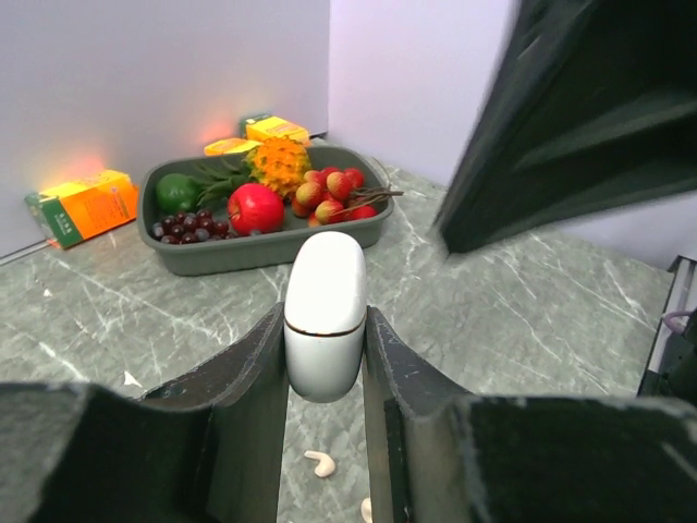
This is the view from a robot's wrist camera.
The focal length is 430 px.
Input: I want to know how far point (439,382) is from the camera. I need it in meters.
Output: 0.082 m.
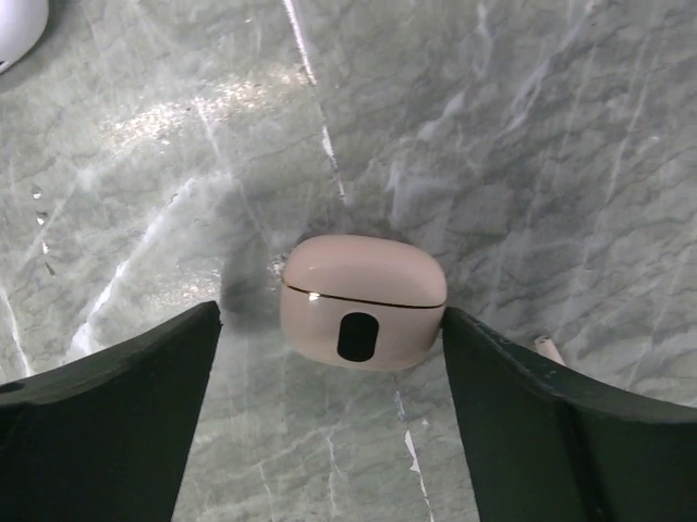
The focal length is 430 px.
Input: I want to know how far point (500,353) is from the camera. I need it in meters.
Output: 0.099 m.
